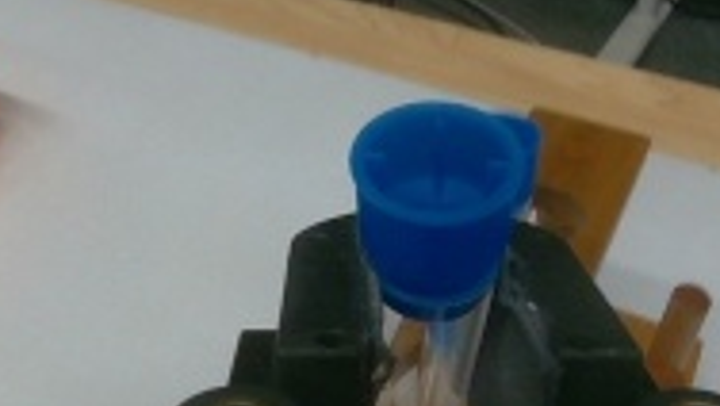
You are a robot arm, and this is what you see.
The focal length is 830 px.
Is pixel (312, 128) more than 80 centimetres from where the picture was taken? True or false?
False
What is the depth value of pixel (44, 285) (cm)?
30.8 centimetres
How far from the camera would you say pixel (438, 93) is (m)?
0.404 metres
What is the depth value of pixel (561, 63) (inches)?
18.2 inches
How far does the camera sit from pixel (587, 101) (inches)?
17.0 inches
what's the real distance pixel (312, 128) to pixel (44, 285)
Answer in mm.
139 millimetres
